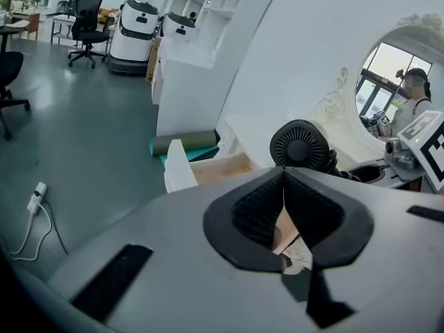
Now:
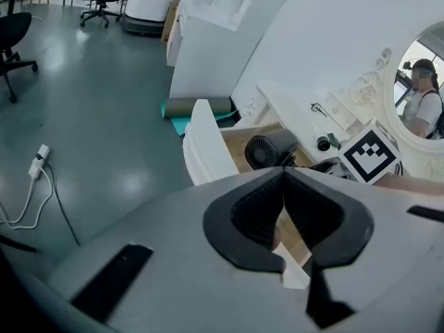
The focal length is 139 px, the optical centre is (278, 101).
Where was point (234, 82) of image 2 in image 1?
[217, 116]
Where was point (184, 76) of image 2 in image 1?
[169, 114]
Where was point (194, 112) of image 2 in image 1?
[169, 151]
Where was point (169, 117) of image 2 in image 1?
[158, 154]
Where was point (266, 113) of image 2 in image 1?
[237, 144]
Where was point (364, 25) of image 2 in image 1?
[322, 49]
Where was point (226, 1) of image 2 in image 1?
[203, 38]
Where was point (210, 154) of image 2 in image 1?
[180, 182]
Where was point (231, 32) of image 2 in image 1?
[208, 70]
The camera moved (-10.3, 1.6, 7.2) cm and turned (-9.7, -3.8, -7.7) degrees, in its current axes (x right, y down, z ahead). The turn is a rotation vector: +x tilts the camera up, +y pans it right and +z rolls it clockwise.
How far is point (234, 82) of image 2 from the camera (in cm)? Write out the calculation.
In image 1: (217, 116)
Lens distortion: small
With the camera's turn undone = (217, 116) rotated by (9.7, 3.8, 7.7) degrees = (228, 85)
Disparity in x = 228 - 234 = -6 px, too small to triangulate
Depth: about 129.3 cm
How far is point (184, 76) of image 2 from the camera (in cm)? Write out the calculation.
In image 1: (169, 114)
Lens distortion: too large to triangulate
Depth: about 96.8 cm
